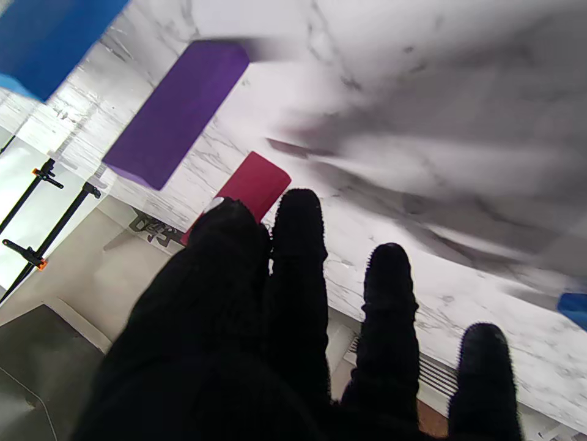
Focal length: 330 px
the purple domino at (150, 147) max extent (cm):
4.4
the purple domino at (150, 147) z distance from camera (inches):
3.2
